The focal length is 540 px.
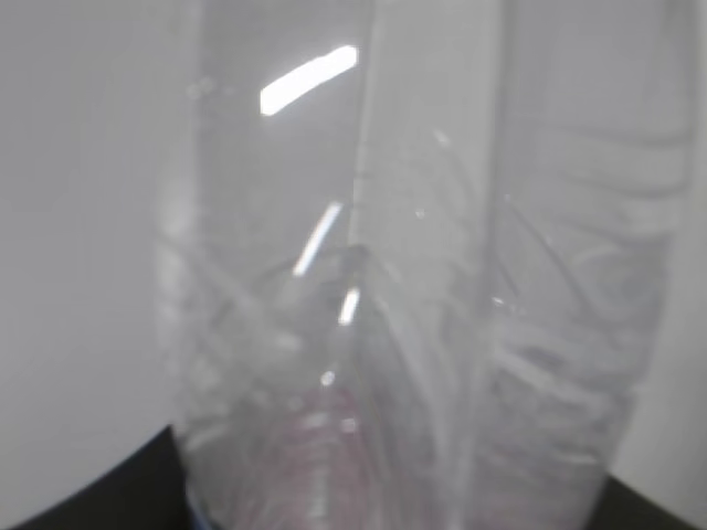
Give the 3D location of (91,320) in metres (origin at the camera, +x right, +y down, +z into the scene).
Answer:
(-0.165, 0.046, 0.345)

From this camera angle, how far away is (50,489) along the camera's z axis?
32.7 cm

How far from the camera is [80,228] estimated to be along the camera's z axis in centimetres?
35.0

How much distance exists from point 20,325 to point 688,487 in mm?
369

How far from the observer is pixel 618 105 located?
0.936ft

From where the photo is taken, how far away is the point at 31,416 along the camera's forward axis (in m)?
0.331

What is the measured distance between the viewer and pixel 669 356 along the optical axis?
0.248 metres

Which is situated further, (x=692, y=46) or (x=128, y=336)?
(x=128, y=336)

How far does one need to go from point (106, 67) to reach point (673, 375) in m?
0.361

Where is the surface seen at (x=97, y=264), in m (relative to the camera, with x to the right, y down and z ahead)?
(-0.163, 0.011, 0.350)

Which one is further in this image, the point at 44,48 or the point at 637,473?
the point at 44,48

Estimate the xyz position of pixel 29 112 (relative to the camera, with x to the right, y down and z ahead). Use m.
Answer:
(-0.204, -0.085, 0.345)

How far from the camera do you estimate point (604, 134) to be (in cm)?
29.6

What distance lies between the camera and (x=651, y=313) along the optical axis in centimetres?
25.8

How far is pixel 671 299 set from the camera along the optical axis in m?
0.248

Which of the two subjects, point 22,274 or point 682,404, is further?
point 22,274

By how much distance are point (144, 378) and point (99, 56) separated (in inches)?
8.11

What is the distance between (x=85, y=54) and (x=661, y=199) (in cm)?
34.1

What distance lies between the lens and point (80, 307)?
13.59 inches

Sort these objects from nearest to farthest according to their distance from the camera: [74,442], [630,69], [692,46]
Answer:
1. [692,46]
2. [630,69]
3. [74,442]

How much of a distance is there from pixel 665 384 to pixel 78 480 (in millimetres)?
325

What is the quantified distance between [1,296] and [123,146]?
0.390 ft

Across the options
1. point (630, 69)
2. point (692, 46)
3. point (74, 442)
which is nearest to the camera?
point (692, 46)
